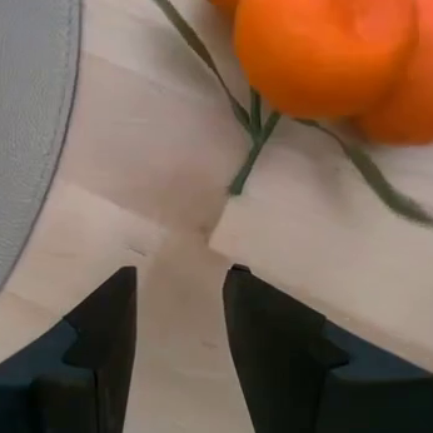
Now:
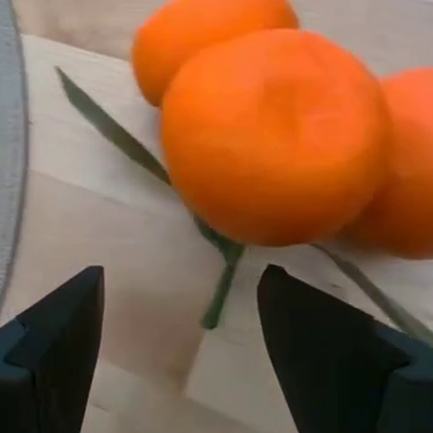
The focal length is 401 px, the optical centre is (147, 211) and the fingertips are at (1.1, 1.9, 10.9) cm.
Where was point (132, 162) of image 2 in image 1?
[185, 47]
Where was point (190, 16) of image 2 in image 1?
out of view
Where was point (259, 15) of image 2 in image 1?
out of view
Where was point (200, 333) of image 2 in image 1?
[225, 200]
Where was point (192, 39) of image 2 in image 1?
out of view
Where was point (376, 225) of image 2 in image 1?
[377, 118]
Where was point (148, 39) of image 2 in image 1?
out of view
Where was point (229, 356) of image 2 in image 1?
[248, 218]
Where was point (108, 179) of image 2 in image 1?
[154, 65]
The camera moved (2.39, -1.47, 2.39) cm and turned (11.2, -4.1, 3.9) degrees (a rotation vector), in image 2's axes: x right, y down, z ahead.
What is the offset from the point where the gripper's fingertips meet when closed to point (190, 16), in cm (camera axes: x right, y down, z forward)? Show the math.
In image 1: out of view, so can't triangulate
Estimated depth ≈ 9.8 cm
Right of the camera = (x − centre x) × depth ÷ focal length = (190 − 147) × 9.8 ÷ 401 = 1.1 cm
Down from the camera = (y − centre y) × depth ÷ focal length = (16 − 211) × 9.8 ÷ 401 = -4.8 cm
Offset = (right, down, depth) − fingertips = (1.1, -4.8, 9.8) − (1.1, 1.9, 10.9) = (0.0, -6.7, -1.1) cm
Is that point where the fingertips would close? no
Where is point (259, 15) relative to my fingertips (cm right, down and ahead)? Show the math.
In image 1: out of view, so can't triangulate
Estimated depth ≈ 9.4 cm
Right of the camera = (x − centre x) × depth ÷ focal length = (259 − 147) × 9.4 ÷ 401 = 2.6 cm
Down from the camera = (y − centre y) × depth ÷ focal length = (15 − 211) × 9.4 ÷ 401 = -4.6 cm
Offset = (right, down, depth) − fingertips = (2.6, -4.6, 9.4) − (1.1, 1.9, 10.9) = (1.5, -6.5, -1.5) cm
Is that point where the fingertips would close? no
